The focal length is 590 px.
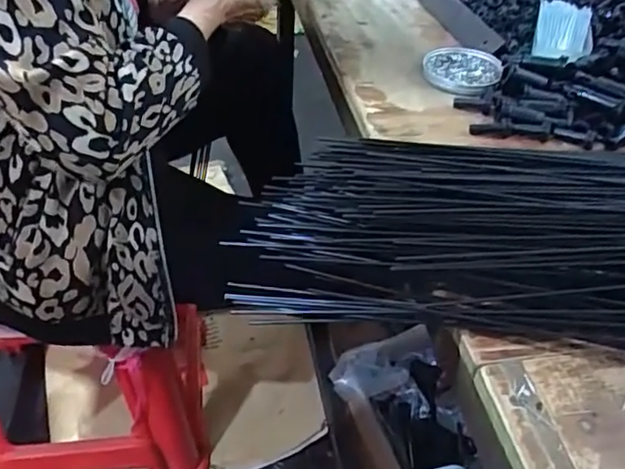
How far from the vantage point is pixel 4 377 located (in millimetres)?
1201

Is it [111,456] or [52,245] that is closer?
[52,245]

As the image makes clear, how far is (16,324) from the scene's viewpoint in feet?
2.271

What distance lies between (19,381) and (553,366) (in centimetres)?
113.5

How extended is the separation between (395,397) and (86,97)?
0.680 meters

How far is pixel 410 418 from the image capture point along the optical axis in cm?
95.7

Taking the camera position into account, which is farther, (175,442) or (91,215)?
(175,442)

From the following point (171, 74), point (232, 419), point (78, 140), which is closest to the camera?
point (78, 140)

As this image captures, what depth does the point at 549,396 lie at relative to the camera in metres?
0.366

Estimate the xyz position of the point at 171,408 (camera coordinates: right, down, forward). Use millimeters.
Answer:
(-231, 283, 967)

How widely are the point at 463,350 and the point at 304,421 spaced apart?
2.784 ft

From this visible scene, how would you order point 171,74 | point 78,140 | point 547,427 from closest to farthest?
point 547,427
point 78,140
point 171,74

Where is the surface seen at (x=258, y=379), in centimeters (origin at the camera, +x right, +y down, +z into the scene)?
(-10.7, 28.8, 117.3)

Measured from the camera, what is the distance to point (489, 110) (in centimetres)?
60.4

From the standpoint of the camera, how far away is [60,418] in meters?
1.116

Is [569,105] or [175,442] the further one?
[175,442]

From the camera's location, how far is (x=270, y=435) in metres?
1.167

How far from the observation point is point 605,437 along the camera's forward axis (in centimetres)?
34.8

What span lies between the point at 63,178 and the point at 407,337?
0.615 meters

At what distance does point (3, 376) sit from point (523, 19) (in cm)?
115.3

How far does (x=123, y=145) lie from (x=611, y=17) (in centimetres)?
57.4

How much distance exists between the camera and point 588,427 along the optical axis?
35.2cm

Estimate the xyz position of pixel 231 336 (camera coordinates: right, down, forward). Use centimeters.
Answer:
(-17.4, 21.7, 126.2)
